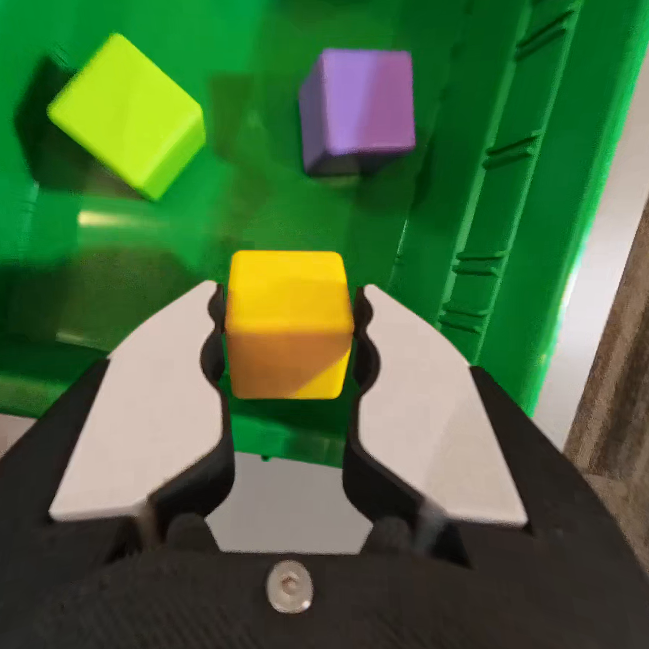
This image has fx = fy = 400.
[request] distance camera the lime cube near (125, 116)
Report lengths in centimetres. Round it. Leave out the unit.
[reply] 14
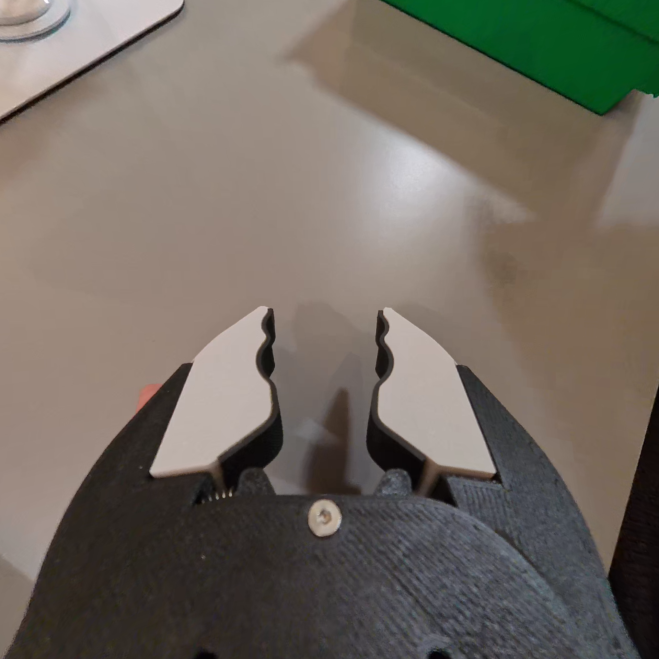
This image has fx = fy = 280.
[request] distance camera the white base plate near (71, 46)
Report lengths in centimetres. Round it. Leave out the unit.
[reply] 21
